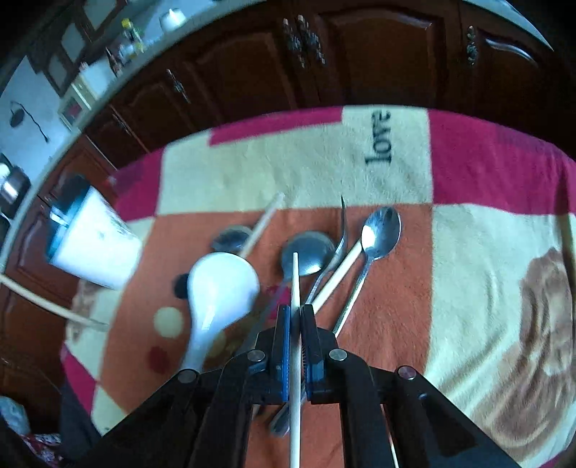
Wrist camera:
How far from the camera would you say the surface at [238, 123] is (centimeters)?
22.5
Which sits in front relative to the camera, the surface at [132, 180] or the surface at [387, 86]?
surface at [132, 180]
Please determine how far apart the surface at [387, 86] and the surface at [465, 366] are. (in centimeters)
60.8
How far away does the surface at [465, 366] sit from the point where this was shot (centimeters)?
10.2
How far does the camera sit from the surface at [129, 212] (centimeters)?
31.6
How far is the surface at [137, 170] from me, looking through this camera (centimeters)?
30.2
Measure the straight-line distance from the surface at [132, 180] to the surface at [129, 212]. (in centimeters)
6.0
